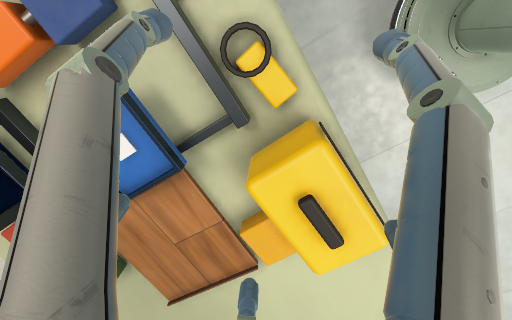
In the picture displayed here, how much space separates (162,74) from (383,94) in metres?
1.007

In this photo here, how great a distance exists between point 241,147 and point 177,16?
0.230 meters

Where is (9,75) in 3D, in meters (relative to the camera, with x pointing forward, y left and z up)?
(0.434, 0.404, 0.138)

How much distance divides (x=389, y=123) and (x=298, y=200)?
3.285ft

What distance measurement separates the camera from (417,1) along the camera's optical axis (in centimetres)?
78.2

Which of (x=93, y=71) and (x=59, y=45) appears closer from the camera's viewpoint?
(x=93, y=71)

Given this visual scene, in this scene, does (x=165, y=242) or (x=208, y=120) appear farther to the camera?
(x=165, y=242)

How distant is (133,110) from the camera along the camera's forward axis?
0.385 m

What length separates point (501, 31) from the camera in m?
0.637

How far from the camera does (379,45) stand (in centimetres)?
12.6

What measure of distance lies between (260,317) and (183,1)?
713mm

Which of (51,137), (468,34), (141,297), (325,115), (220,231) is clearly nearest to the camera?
(51,137)

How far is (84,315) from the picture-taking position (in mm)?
36

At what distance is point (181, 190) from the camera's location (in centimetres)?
52.0

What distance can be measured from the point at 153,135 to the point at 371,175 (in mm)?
1168

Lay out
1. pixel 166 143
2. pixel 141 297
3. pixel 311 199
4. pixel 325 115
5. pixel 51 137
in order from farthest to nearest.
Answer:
1. pixel 141 297
2. pixel 325 115
3. pixel 166 143
4. pixel 311 199
5. pixel 51 137

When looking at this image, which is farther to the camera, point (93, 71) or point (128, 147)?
point (128, 147)

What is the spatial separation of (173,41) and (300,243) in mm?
381

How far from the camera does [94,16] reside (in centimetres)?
38.3

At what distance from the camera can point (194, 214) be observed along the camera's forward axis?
0.542 meters

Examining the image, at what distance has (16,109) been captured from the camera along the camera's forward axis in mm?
484

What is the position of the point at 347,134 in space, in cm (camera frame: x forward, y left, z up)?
(123.1, -42.5, 11.8)

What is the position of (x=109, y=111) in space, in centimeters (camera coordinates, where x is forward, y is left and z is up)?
(6.1, 3.4, 1.1)
